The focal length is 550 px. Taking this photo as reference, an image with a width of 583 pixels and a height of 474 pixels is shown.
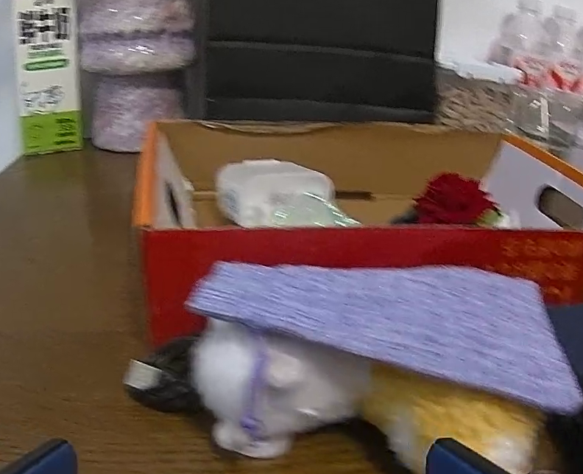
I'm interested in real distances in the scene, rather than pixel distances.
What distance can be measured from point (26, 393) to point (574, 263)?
0.31 meters

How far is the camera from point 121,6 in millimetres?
532

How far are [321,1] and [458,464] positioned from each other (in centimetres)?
54.6

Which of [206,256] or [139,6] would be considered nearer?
[206,256]

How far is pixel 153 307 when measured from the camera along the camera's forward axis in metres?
0.25

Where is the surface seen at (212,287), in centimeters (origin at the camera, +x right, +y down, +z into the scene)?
(-2.8, 1.8, 19.2)

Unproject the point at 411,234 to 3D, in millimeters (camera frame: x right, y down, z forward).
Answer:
(57, -2, 260)

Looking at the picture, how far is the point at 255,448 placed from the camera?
0.21 m

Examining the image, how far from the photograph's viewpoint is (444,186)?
406 millimetres

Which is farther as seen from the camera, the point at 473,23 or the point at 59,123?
the point at 473,23

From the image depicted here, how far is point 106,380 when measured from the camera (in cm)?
25.2

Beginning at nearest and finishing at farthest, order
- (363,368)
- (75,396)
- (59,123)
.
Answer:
1. (363,368)
2. (75,396)
3. (59,123)

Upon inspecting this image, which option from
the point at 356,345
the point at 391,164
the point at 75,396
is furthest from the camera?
the point at 391,164

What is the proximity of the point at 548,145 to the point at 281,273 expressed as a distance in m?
0.53

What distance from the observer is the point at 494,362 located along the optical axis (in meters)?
0.18

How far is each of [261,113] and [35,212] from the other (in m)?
0.27

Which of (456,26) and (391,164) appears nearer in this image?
(391,164)

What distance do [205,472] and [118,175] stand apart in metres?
0.40

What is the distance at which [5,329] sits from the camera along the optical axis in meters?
0.28

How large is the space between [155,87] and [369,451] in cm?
49.1

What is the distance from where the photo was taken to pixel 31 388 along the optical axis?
24.0 centimetres

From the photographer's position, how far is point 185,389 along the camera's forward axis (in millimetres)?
230

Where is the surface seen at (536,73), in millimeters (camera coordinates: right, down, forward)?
(326, -224, 660)
